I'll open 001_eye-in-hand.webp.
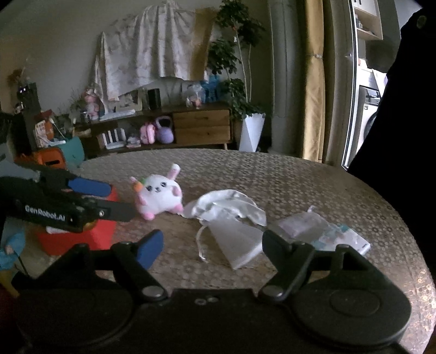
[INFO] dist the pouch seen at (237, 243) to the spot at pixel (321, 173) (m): 0.41
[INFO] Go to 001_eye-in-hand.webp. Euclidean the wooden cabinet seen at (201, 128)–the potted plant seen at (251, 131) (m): 0.44
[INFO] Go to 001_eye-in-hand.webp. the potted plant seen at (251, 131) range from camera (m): 1.77
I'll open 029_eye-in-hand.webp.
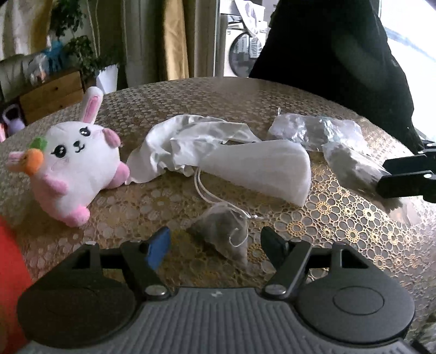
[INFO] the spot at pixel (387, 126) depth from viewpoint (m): 0.55
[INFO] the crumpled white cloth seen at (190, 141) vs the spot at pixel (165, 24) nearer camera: crumpled white cloth seen at (190, 141)
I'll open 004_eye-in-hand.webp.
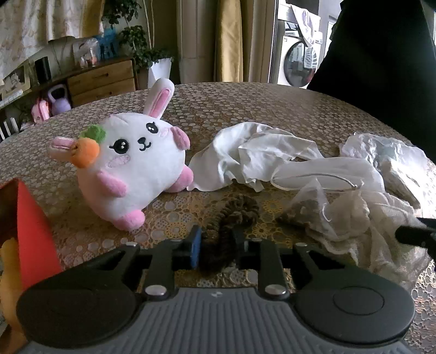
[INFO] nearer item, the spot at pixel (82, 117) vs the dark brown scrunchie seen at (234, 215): dark brown scrunchie seen at (234, 215)
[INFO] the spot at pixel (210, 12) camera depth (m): 1.12
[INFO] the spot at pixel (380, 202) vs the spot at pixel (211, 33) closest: spot at pixel (380, 202)
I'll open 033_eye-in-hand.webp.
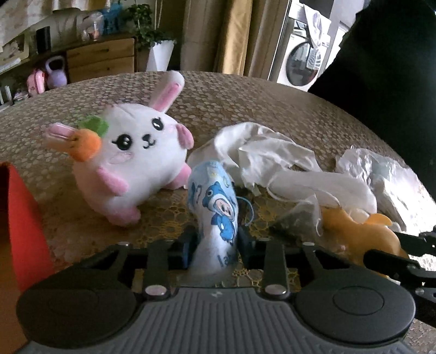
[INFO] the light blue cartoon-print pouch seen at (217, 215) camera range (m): 0.12
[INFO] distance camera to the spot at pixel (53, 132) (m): 0.11
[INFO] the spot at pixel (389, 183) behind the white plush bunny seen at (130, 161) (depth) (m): 0.08
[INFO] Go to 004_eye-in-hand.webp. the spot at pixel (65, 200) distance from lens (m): 0.19
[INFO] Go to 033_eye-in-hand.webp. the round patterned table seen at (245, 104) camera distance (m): 0.38
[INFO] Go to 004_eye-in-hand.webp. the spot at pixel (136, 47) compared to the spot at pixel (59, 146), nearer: spot at pixel (59, 146)
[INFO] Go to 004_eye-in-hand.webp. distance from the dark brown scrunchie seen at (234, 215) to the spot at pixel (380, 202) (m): 0.15
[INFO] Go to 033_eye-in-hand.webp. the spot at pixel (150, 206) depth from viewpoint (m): 0.19
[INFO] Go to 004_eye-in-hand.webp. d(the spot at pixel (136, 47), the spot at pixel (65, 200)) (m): 1.53
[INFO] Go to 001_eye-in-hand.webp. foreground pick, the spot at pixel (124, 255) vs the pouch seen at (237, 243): spot at pixel (124, 255)
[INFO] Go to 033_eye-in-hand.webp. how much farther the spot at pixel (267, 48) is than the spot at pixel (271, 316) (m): 1.20
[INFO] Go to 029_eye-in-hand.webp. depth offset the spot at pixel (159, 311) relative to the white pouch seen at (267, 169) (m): -0.16
